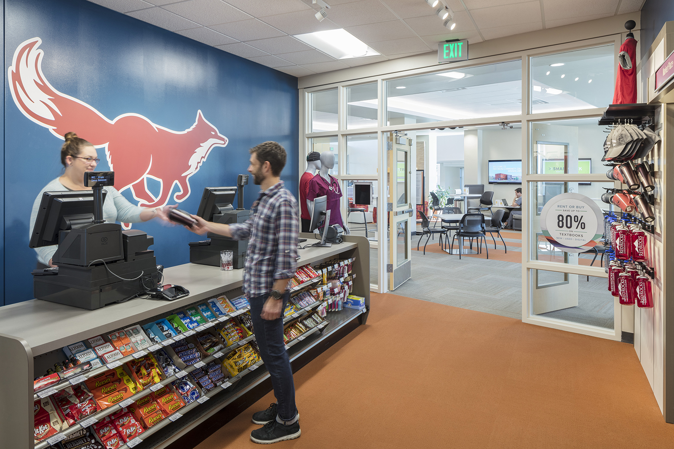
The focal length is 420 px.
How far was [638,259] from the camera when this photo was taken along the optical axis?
286cm

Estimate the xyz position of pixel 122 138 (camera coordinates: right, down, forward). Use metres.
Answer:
(-1.87, -0.75, 3.68)

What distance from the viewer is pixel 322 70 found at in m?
5.60

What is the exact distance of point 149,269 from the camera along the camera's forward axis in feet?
7.73

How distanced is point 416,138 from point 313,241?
1022 centimetres

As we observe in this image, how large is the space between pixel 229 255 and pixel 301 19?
2305 millimetres

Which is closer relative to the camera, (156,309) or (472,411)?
(156,309)

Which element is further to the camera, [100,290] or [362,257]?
[362,257]

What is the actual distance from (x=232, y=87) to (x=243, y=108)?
271mm

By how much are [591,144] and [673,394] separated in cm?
208

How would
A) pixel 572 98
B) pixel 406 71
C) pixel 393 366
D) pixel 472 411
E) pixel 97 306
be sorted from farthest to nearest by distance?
pixel 406 71, pixel 572 98, pixel 393 366, pixel 472 411, pixel 97 306

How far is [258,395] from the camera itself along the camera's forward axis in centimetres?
290

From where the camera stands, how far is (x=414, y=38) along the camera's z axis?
4.41 metres

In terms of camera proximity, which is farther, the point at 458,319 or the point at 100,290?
the point at 458,319

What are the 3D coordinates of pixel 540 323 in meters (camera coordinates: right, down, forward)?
(2.11, 1.03, 4.36)

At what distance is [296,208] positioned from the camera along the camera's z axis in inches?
93.9

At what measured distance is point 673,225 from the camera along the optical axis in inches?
98.2

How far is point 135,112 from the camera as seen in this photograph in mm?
3781

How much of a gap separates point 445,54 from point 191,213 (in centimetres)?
317

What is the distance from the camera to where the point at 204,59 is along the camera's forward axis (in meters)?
4.46

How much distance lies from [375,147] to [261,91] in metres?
1.62

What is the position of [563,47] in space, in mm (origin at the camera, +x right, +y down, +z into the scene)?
(2199, -1721, 4098)

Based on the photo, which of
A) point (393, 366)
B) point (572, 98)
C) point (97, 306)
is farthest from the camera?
point (572, 98)
